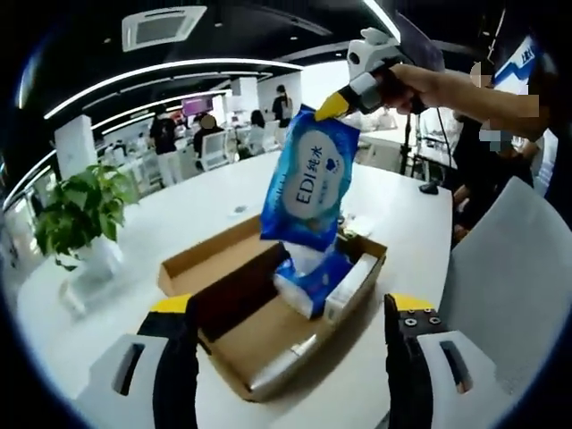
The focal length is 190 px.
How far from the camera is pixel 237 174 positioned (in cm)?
93.8

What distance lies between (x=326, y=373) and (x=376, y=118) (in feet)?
16.670

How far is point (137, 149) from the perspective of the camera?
379.1 centimetres

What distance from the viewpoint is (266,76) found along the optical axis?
5485 millimetres

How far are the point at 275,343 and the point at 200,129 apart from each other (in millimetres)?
2808

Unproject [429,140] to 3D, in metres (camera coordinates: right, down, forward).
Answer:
(1.485, -0.785, 1.538)

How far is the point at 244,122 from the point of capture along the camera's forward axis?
362.3 centimetres

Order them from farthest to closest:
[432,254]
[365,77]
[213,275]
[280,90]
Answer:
[280,90] > [432,254] > [213,275] > [365,77]

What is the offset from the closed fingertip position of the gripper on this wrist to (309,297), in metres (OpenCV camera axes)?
(0.029, 0.074, 0.138)

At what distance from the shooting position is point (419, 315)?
70 mm

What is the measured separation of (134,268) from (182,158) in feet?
8.662

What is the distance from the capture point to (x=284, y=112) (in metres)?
3.324

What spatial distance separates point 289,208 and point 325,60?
19.442ft

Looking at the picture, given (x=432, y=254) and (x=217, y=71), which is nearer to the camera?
(x=432, y=254)

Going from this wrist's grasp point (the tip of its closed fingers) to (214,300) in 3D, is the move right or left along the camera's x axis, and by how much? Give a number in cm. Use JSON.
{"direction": "left", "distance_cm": 11.1}

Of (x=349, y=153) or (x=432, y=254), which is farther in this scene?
(x=432, y=254)

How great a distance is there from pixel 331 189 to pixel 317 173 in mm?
29

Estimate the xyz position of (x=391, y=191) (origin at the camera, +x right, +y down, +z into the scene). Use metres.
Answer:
(0.382, -0.084, 0.659)

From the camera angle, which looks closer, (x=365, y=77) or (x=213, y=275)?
(x=365, y=77)

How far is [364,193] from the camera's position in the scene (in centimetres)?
65.9

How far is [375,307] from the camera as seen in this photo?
275 mm

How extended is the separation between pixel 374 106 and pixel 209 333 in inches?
16.72

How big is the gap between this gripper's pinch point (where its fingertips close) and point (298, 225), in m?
0.129

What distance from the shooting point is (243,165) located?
1.070 m

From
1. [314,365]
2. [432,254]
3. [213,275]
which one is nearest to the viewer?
[314,365]

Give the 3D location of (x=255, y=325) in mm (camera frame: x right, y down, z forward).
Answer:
(-60, 181, 262)

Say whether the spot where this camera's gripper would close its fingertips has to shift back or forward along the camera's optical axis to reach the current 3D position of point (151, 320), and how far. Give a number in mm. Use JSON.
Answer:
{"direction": "back", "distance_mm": 61}
